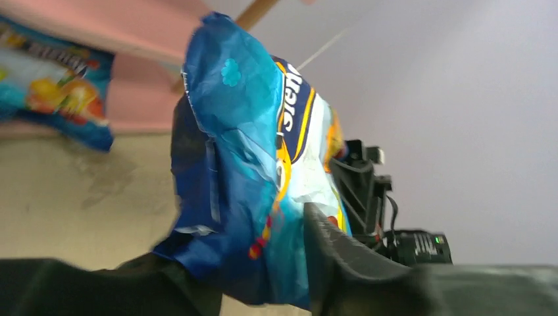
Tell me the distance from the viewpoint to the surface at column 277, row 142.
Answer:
0.124 m
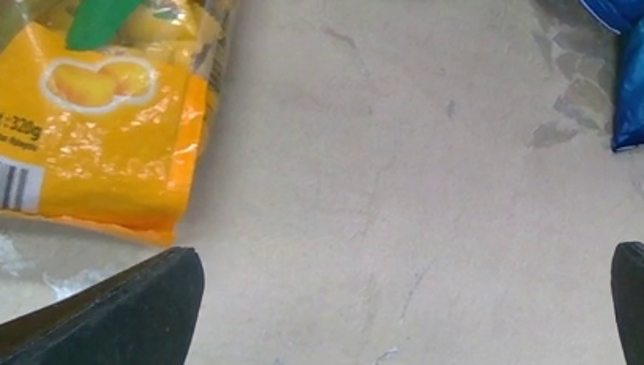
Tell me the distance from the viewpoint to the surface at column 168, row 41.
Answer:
0.259 m
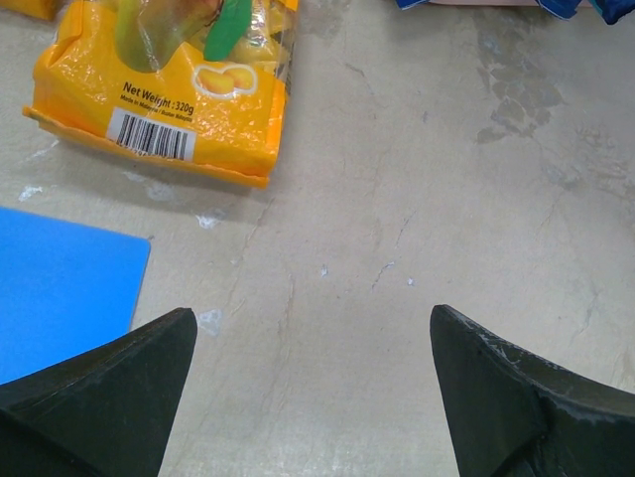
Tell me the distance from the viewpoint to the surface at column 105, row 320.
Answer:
0.263 m
